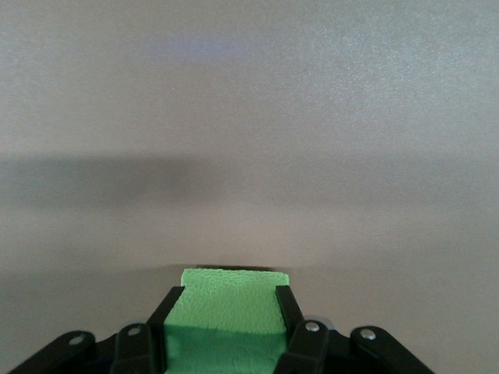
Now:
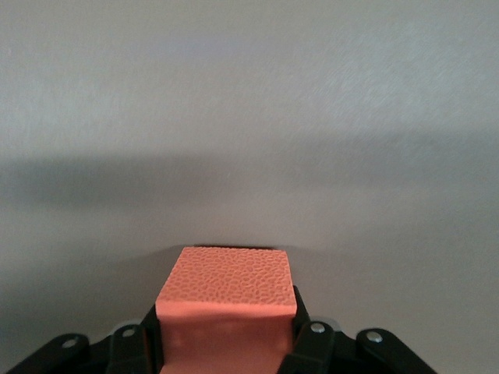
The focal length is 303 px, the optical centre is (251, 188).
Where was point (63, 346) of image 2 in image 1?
on the gripper
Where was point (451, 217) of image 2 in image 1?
out of view
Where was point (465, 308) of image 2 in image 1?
out of view
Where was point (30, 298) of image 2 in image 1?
out of view
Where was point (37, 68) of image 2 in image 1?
out of view
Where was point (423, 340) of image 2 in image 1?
out of view
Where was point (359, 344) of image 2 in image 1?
on the gripper
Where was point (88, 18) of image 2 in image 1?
out of view
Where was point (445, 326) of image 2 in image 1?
out of view
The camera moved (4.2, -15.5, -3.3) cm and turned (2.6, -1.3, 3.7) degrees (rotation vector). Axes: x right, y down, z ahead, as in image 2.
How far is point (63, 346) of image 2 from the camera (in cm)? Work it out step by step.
In image 1: it moves with the camera, so can't triangulate
Estimated depth ≈ 10.1 cm
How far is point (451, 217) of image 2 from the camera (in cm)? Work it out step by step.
In image 1: out of view, so can't triangulate
Estimated depth ≈ 18.6 cm
